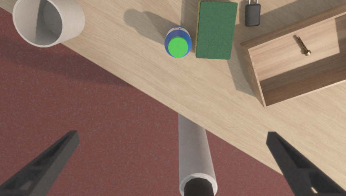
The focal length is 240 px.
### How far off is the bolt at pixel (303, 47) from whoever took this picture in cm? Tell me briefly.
Depth: 44.6 cm.

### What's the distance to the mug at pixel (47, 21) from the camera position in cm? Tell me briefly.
44.1 cm from the camera.

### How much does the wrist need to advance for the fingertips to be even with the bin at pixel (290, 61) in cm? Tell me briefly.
35.0 cm.

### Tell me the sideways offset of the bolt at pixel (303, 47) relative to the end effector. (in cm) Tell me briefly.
Maybe 23.6 cm to the right.

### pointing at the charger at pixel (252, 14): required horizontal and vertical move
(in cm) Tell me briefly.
13.3 cm to the right and 3.2 cm up, roughly.

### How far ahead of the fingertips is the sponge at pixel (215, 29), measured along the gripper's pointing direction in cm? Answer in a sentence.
It's 31.7 cm.

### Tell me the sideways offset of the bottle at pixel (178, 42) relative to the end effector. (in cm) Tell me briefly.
Close to 0.3 cm to the right.

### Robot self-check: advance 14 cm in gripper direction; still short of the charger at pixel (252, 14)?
yes

